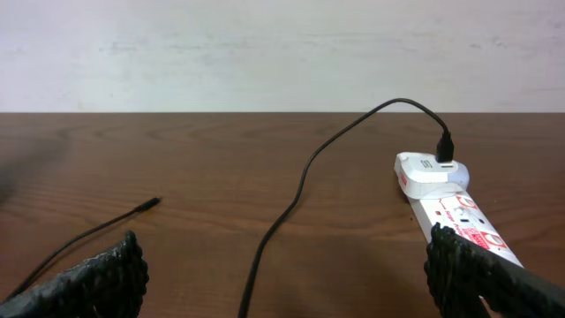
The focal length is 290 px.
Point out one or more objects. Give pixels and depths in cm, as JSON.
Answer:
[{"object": "white wall", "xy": [282, 53], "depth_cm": 54.8}, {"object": "socket", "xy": [463, 216], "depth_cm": 29.7}, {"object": "charger", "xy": [291, 203], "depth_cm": 36.6}]

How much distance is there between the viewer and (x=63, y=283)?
67 millimetres

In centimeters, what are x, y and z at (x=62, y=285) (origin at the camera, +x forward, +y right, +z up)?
(6.7, -5.1, -3.0)

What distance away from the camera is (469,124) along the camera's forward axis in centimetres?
53.1

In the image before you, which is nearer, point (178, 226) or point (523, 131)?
point (178, 226)

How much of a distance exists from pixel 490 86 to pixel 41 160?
83.7 cm

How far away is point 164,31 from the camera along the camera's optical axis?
1.795ft

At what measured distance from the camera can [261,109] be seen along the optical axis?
0.613 meters

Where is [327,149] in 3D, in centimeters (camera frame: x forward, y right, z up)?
(47.6, 7.9, 1.3)

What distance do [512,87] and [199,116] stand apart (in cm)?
62.7

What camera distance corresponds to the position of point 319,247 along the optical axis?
11.98 inches

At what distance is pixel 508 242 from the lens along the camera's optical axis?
29.5 centimetres

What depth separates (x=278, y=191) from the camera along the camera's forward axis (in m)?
0.389

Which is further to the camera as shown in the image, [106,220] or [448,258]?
[106,220]

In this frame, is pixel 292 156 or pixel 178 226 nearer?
pixel 178 226

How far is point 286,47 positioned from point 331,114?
0.531 feet

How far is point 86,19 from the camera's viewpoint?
55.2cm

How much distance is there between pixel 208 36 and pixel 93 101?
323 mm
